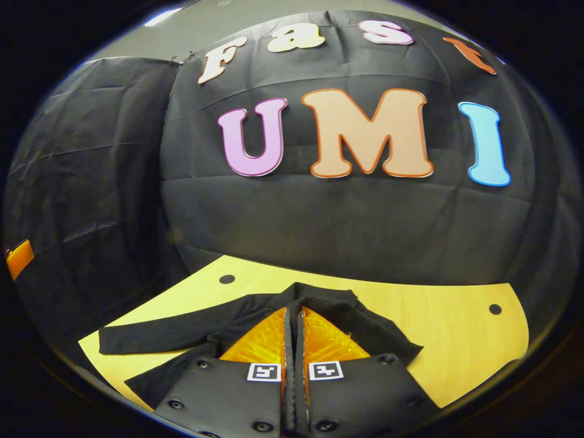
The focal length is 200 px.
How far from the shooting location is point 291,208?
2.188 ft

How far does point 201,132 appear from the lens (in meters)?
0.721

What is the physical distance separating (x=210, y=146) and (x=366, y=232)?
0.685 meters

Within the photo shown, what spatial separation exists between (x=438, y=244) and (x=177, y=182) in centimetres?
109.5

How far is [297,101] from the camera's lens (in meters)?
0.544

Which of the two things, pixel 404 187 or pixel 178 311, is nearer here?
pixel 178 311

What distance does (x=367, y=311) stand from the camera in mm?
408

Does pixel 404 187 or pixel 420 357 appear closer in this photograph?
pixel 420 357

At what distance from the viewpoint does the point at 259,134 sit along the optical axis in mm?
630

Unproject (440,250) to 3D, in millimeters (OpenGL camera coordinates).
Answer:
(460, -97, -492)

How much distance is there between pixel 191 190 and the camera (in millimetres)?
821

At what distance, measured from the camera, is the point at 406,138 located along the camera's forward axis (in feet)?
1.493

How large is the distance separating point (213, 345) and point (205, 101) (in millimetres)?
975

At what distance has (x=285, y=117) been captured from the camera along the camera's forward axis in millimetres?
579

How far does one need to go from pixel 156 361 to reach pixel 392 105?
3.045 ft

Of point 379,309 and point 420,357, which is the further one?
point 379,309

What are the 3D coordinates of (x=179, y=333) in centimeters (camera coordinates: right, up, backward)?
(-26.1, -28.9, -33.1)

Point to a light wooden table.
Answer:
(452, 322)
